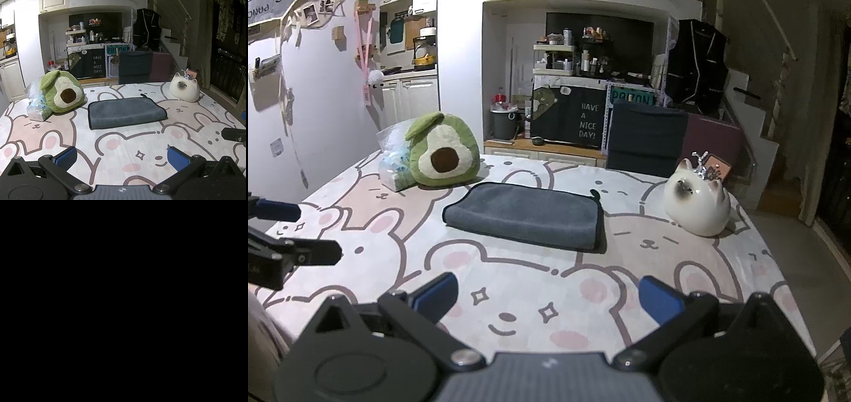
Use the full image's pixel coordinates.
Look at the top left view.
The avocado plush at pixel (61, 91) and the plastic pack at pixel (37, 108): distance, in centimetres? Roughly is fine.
~12 centimetres.
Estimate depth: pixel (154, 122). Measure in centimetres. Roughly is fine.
~51 centimetres.
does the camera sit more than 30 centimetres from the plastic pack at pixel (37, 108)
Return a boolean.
True
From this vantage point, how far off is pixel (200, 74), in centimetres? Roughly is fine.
~285 centimetres.
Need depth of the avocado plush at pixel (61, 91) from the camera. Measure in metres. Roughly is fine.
~0.53 metres.
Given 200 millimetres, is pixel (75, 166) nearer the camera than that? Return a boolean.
False
